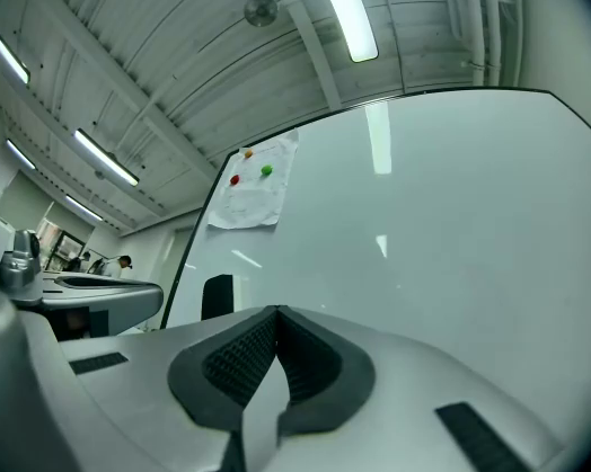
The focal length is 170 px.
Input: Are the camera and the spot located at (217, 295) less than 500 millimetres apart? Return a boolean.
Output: true
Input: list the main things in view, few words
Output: whiteboard, pinned paper, magnets, gripper, ceiling lights, people
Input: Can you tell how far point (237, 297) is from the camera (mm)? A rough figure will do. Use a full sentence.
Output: In this image, the depth of point (237, 297) is roughly 232 millimetres.
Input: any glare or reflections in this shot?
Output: Yes, the ceiling lights reflect off the shiny white surface.
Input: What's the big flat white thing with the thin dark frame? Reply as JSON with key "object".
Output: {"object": "whiteboard"}
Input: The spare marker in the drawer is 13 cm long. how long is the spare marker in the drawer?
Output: The spare marker is 13 cm long.
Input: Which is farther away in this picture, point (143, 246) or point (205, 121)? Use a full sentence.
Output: Between point (143, 246) and point (205, 121), the object deeper in the scene is point (143, 246).
